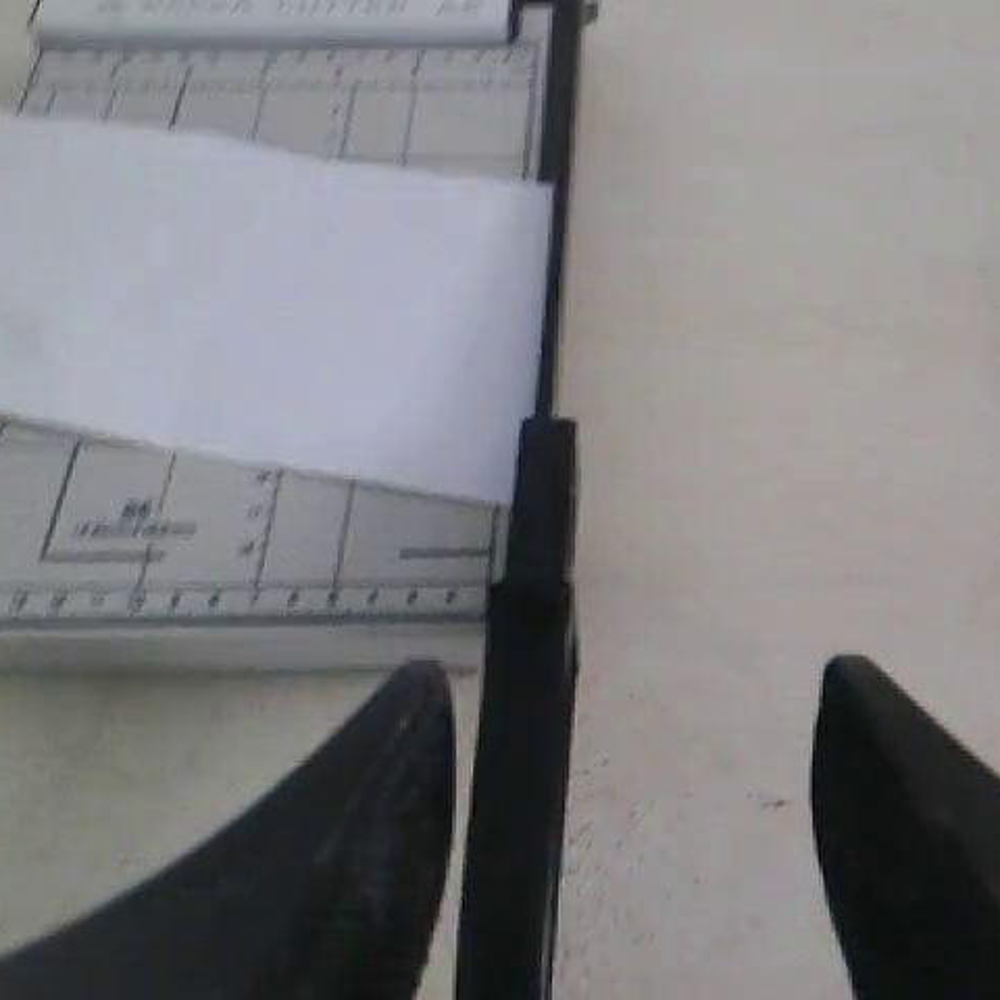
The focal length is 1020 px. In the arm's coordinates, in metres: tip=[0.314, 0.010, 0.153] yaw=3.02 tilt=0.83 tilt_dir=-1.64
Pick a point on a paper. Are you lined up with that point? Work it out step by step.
Paper: pixel (201, 292)
Where the gripper would land if lowered straight down: (658, 864)
Offset right in the picture ≈ -0.135 m
Offset up in the picture ≈ 0.154 m
Picture right, in the arm's axes = (cos(yaw), sin(yaw)) = (cos(3.02), sin(3.02)) = (-0.993, 0.121)
Picture up, in the arm's axes = (-sin(yaw), cos(yaw)) = (-0.121, -0.993)
Move = offset right · picture right + offset up · picture up = -0.135 · (-0.993, 0.121) + 0.154 · (-0.121, -0.993) = (0.115, -0.169) m
New position = tip + move = (0.314, 0.010) + (0.115, -0.169) = (0.429, -0.159) m
Distance to move = √(0.115² + (-0.169)²) = 0.204 m
Lined up (within 0.02 m)? 0.204 ≥ 0.02, so no
